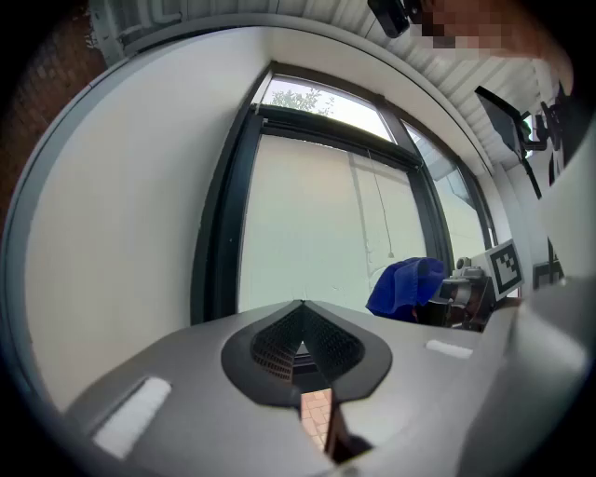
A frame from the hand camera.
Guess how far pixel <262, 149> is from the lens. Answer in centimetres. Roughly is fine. 47 centimetres.
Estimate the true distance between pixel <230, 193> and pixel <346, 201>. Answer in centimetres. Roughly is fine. 39 centimetres.
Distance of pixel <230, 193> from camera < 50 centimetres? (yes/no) Yes.
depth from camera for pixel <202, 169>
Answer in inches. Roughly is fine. 10 inches.
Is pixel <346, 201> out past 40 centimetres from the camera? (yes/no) Yes.
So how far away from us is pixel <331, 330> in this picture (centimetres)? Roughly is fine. 8 centimetres.
